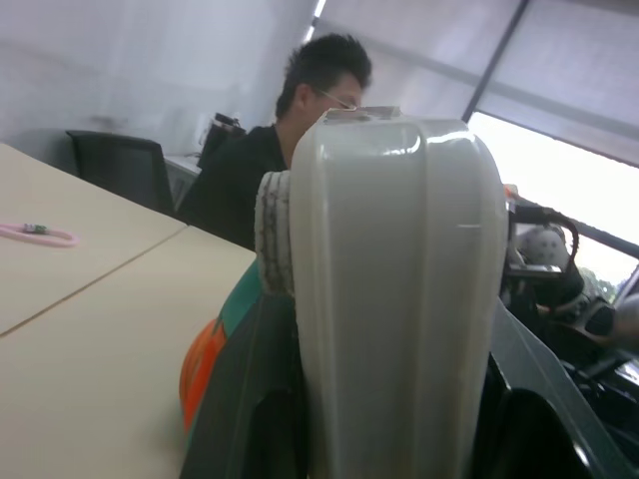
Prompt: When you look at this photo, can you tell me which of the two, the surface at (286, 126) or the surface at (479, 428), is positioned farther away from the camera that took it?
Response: The surface at (286, 126).

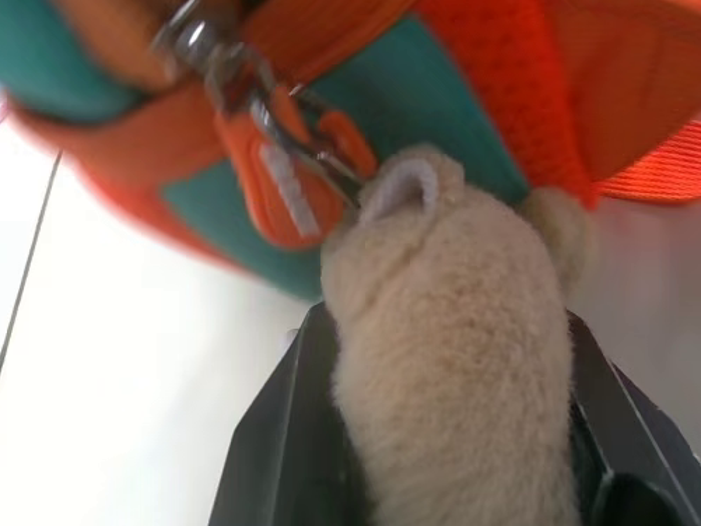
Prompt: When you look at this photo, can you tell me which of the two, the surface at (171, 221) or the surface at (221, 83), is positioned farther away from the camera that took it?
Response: The surface at (171, 221).

